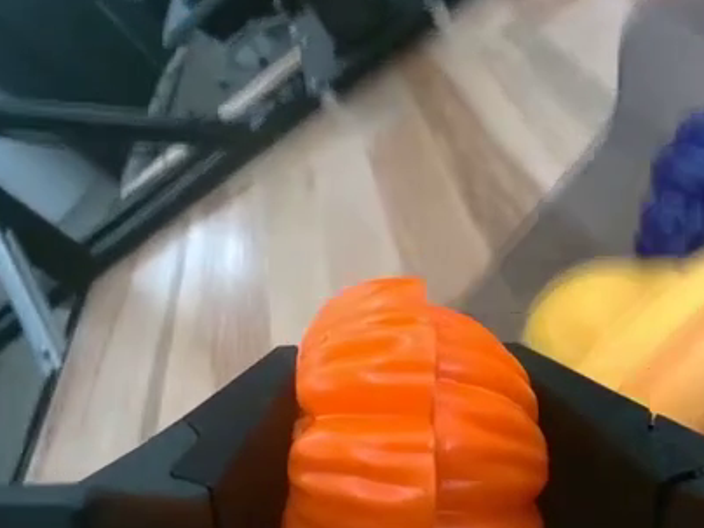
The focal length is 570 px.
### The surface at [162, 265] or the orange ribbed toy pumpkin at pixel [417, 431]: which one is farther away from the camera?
The surface at [162, 265].

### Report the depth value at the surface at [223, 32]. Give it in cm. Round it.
80 cm.

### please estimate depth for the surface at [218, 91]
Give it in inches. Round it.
143 in.

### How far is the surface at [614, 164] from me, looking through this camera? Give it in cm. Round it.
18 cm.

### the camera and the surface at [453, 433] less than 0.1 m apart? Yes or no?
Yes.

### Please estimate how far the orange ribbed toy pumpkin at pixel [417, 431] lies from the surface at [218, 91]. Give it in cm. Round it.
384 cm.

